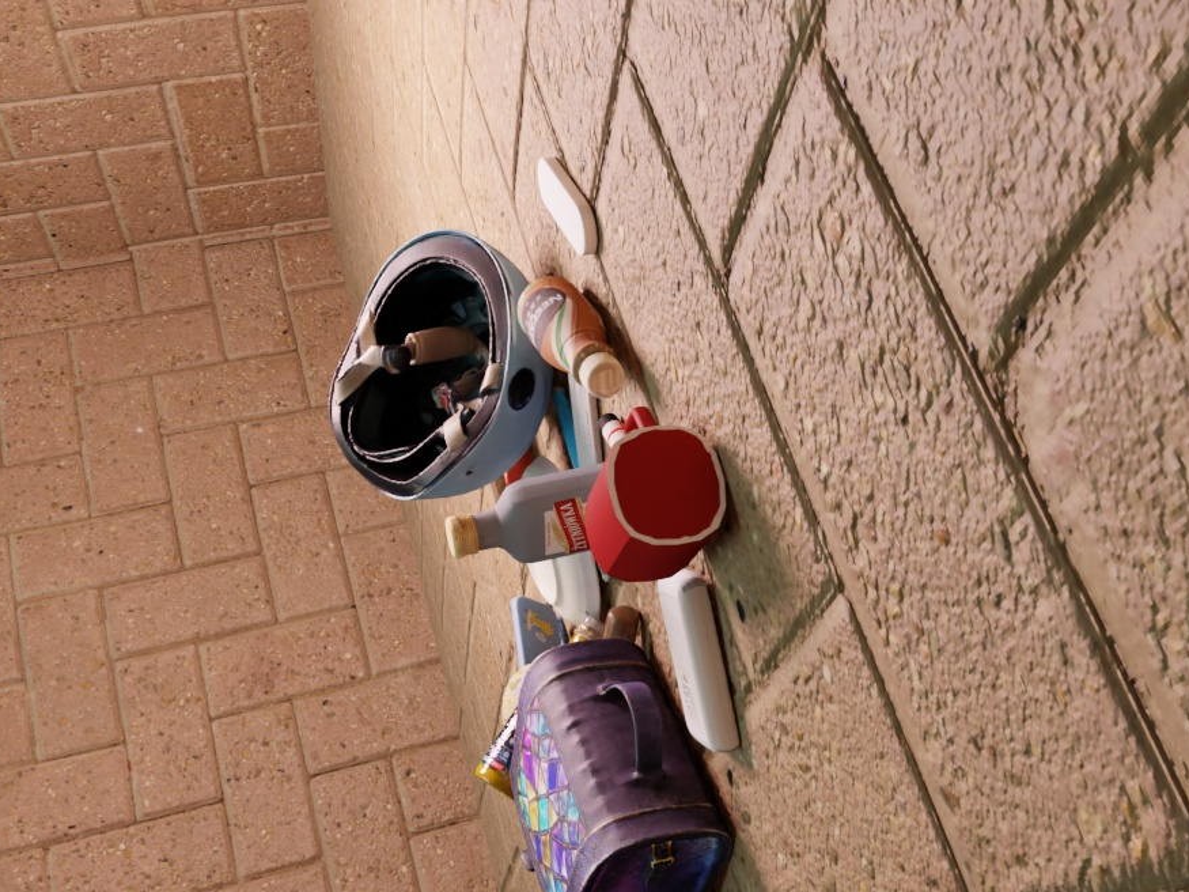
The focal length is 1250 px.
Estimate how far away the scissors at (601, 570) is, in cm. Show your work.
Edges: (572, 428), (599, 580)
Real span parallel to the image plane ≈ 14.8 cm
Span in the image = √((599 - 572)² + (580 - 428)²) = 154 px
Distance = focal length · real span / span in the image = 1250 · 14.8 / 154 = 120.1 cm
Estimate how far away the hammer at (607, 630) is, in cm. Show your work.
Edges: (641, 613), (522, 854)
Real span parallel to the image plane ≈ 25.7 cm
Span in the image = √((641 - 522)² + (854 - 613)²) = 269 px
Distance = focal length · real span / span in the image = 1250 · 25.7 / 269 = 119.4 cm
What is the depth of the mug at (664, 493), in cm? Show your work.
Edges: (646, 407), (646, 582)
Real span parallel to the image plane ≈ 12.2 cm
Span in the image = 582 - 407 = 175 px
Distance = focal length · real span / span in the image = 1250 · 12.2 / 175 = 87.1 cm
